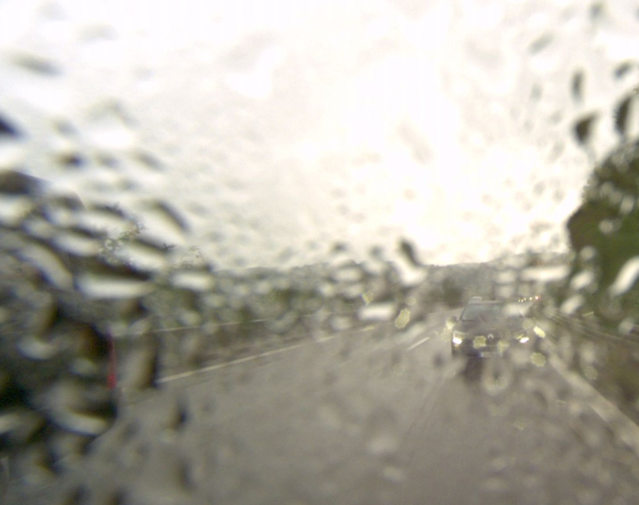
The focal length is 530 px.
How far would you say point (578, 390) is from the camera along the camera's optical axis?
321 inches

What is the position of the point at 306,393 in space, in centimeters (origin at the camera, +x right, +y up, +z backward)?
(-13, -258, -1004)

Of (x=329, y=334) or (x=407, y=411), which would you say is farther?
(x=329, y=334)

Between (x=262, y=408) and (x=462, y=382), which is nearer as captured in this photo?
(x=262, y=408)

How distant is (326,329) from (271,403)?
54.7 feet

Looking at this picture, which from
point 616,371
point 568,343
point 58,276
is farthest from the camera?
point 568,343

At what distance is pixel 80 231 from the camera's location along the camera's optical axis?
5.46 meters

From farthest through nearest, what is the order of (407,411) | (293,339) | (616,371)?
(293,339) > (616,371) > (407,411)

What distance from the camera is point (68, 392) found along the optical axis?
4786mm

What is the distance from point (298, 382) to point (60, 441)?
6839mm

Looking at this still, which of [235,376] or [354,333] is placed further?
[354,333]

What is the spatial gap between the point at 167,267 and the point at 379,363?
17.1 metres

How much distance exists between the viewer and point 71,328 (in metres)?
5.07

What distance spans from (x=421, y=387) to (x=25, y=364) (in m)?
6.43

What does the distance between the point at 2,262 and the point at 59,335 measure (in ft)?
2.27

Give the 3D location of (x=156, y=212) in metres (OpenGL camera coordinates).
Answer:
(-7.94, 1.99, -32.65)

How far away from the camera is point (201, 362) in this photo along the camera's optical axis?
589 inches

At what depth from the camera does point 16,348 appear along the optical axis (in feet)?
15.0

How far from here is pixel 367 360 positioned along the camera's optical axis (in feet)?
47.3

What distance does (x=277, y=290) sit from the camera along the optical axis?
48605mm

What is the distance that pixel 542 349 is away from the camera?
14722 millimetres

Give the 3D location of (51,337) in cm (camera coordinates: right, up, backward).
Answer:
(-194, -70, -488)

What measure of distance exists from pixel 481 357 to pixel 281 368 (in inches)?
201
